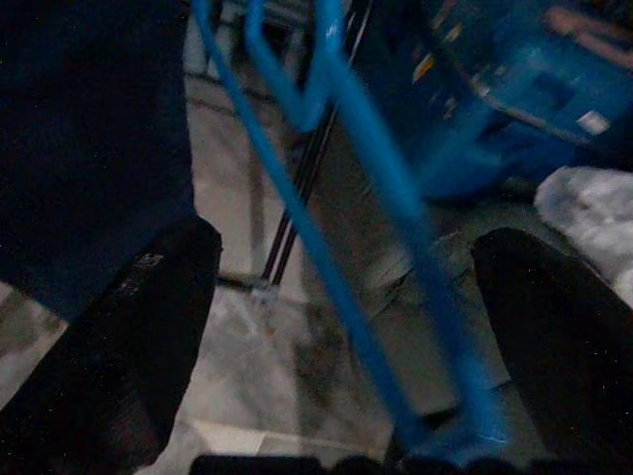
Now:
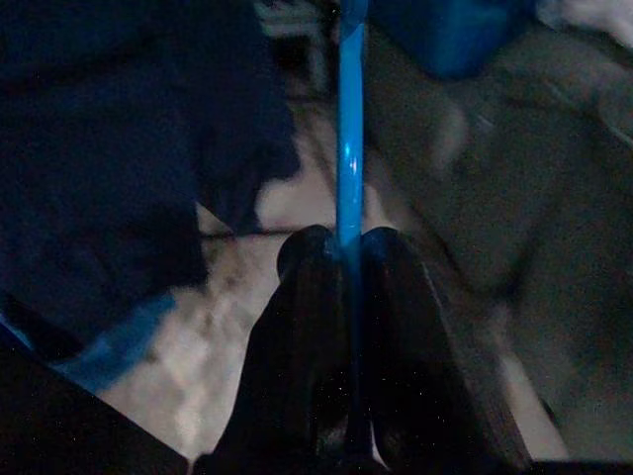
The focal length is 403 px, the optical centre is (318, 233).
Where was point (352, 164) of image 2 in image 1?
moved
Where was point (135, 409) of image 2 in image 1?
out of view
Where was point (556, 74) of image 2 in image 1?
hidden
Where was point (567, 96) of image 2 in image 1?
hidden
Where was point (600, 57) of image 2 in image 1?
hidden
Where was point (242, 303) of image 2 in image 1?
hidden
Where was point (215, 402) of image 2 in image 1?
out of view
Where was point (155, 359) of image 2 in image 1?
out of view
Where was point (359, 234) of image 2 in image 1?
on the gripper
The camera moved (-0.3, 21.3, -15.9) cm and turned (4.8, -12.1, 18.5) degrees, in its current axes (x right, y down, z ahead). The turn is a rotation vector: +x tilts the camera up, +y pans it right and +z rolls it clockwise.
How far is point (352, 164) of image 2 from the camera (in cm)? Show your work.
Same point in image 1: it moved, so can't triangulate
Depth by eye ≈ 9.1 cm
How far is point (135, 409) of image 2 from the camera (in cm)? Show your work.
Same point in image 1: out of view, so can't triangulate
Depth by eye ≈ 75.0 cm
